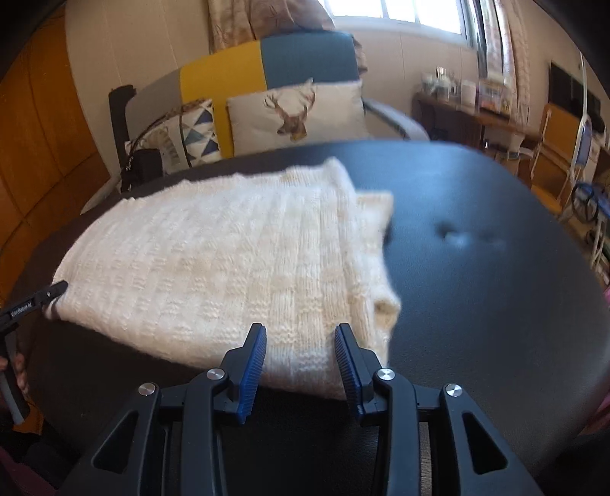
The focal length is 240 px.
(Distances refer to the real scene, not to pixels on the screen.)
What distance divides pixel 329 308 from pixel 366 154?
319 mm

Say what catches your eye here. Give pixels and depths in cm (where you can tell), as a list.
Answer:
- deer cushion [297, 111]: 68.6 cm
- black padded table [496, 305]: 14.1 cm
- cluttered desk [475, 113]
- cream knitted sweater [229, 260]: 17.0 cm

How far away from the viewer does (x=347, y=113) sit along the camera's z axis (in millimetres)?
690

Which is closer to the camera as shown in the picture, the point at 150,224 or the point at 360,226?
the point at 360,226

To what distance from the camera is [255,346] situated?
0.315 feet

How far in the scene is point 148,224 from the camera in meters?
0.234

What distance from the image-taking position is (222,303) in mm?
148

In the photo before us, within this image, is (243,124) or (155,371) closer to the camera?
(155,371)

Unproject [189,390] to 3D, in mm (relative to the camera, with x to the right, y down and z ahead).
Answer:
(-37, 42, 63)

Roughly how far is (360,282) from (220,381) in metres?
0.098

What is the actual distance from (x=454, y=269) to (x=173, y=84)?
1.191 metres

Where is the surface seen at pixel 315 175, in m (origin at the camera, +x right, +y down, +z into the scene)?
(0.018, -0.107, 0.263)

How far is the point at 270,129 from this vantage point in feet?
2.354

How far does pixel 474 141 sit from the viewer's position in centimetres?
64.2

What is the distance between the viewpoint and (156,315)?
0.482 feet

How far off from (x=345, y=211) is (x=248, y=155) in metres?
0.333

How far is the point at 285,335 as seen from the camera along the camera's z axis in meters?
0.127

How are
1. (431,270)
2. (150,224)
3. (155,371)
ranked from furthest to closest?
(150,224)
(431,270)
(155,371)
